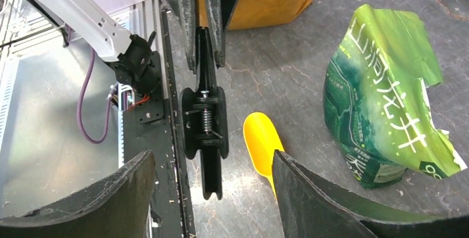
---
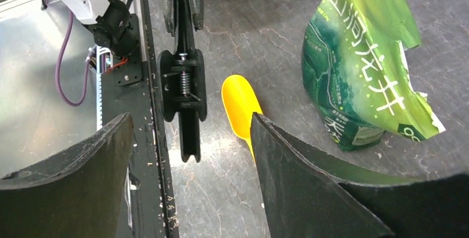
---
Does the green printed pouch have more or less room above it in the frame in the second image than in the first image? less
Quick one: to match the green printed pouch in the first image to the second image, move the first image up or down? up
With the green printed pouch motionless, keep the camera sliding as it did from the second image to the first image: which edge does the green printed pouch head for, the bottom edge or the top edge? the bottom edge
